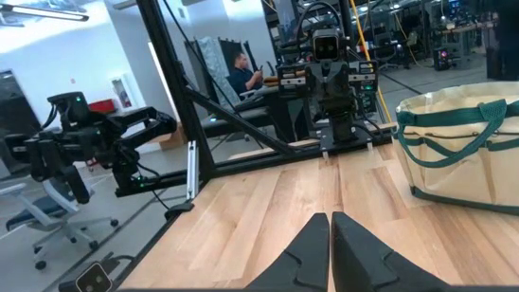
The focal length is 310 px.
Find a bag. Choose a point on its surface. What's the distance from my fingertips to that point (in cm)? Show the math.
Where the fingertips would meet: at (330, 224), depth ≈ 10.9 cm
Bag: at (485, 133), depth ≈ 34.1 cm
Forward = object depth - fingertip depth = 34.1 - 10.9 = 23.2 cm
Right of the fingertips ≈ 19.7 cm
Down from the fingertips ≈ -6.2 cm
Straight-line distance = sqrt(forward^2 + right^2 + down^2) = sqrt(23.2^2 + 19.7^2 + (-6.2)^2) = 31.1 cm
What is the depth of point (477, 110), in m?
0.34
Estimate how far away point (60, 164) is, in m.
0.71
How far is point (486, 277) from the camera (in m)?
0.30
